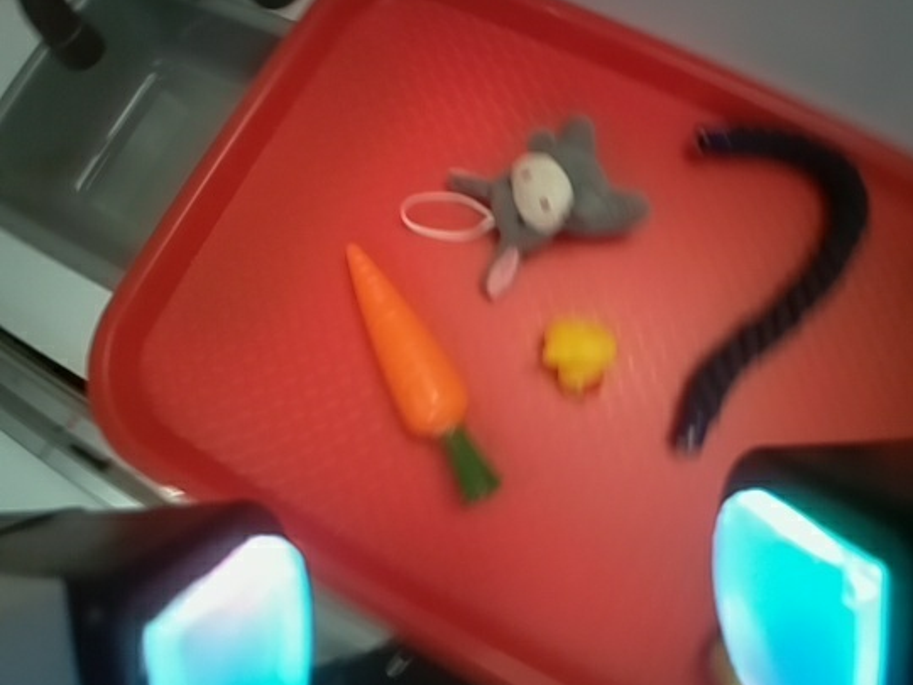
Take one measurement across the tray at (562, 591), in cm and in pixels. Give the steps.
True size ~ 29.4 cm
Opposite edges: (394, 628), (745, 78)
Size in the image = sqrt((745 - 394)**2 + (628 - 78)**2) = 652 px
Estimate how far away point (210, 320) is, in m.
0.254
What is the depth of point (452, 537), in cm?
23.3
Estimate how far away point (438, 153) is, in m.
0.272
